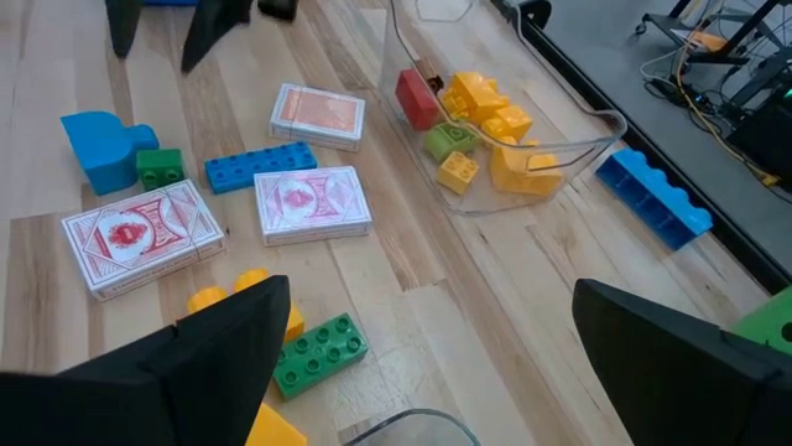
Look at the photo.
If a box is put right beside the blue block @ [677, 221] on its left-hand side in the picture, is it horizontally closer to the green brick @ [331, 347] than the blue block @ [677, 221] is?
yes
Suppose a hand presses on the camera-view right side of the green brick @ [331, 347] and shoves it sideways; will the green brick @ [331, 347] go toward the gripper or away from the gripper?
away from the gripper
Relative to the blue block @ [677, 221], is a rightward gripper move in the camera view a move away from or toward it?
toward
